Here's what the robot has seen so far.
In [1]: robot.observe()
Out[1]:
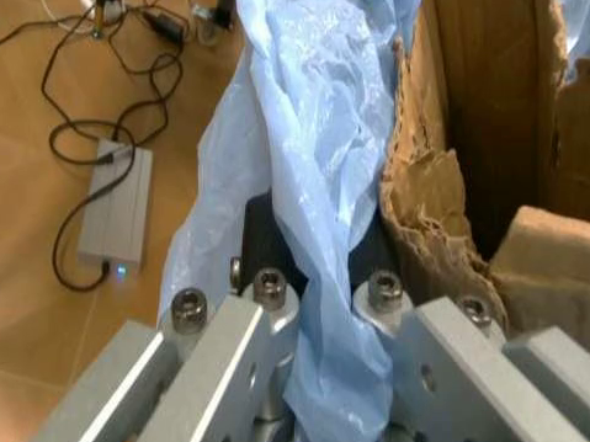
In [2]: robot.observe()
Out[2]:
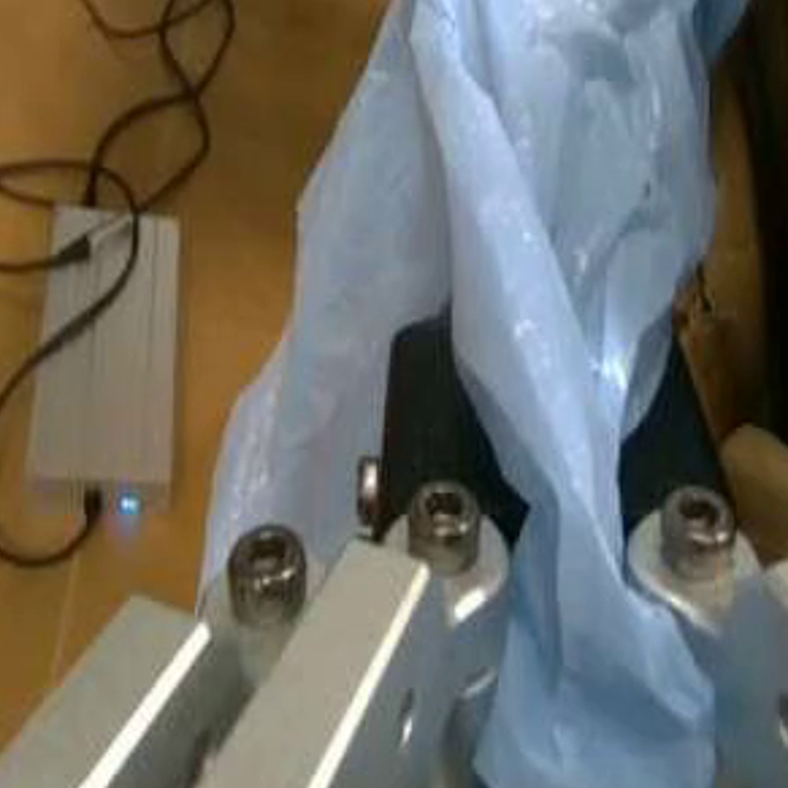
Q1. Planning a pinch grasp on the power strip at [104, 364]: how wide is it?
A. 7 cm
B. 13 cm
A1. B

